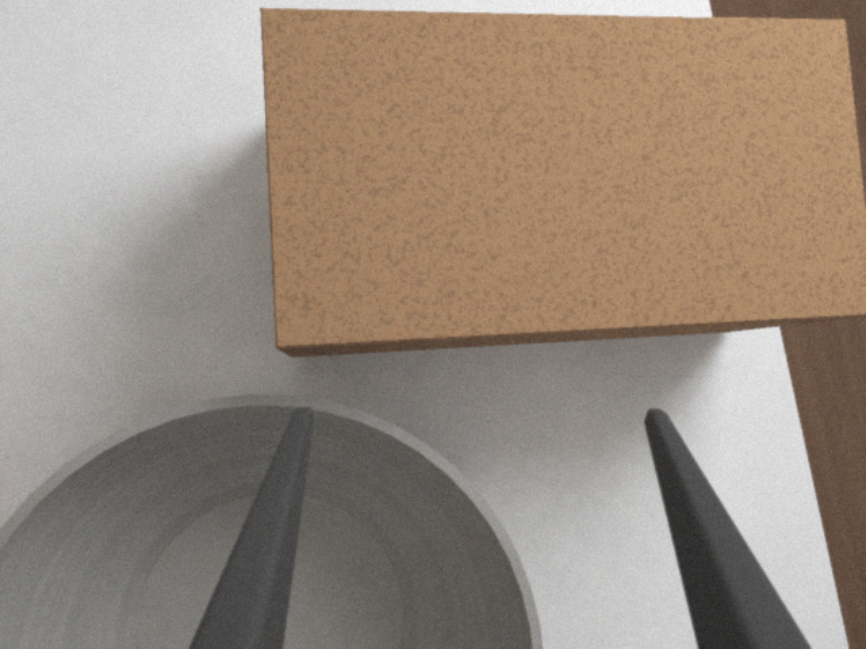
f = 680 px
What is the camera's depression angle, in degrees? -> 80 degrees
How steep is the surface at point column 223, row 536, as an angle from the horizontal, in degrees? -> 0 degrees
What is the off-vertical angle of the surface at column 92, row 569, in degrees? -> 38 degrees
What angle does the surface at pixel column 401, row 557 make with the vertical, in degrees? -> 43 degrees
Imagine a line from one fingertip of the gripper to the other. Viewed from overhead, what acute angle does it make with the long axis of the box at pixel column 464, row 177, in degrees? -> 4 degrees
